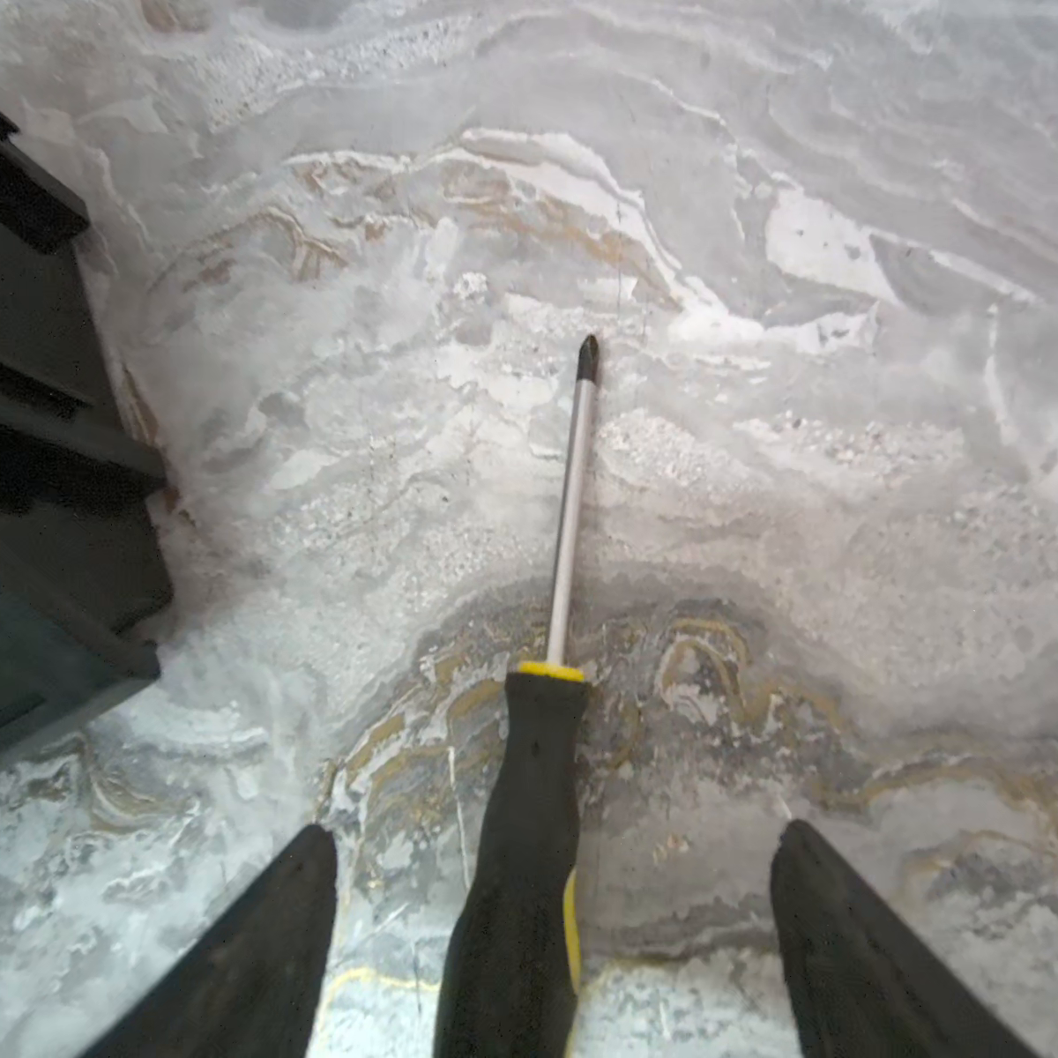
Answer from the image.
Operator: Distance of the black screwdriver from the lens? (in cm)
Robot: approximately 10.0 cm
